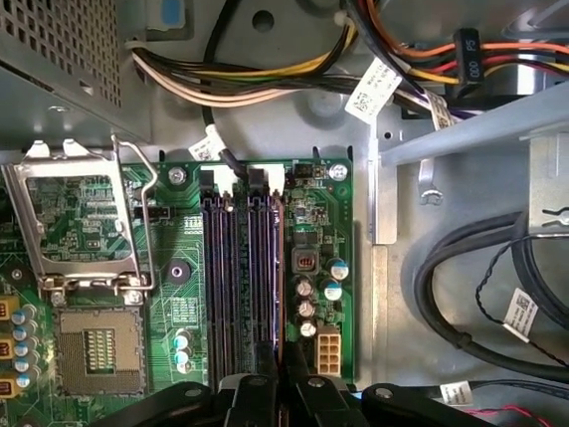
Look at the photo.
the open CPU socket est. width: 1.6 inches.
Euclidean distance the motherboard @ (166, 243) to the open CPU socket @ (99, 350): 2.4 inches.
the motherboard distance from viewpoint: 7.1 inches.
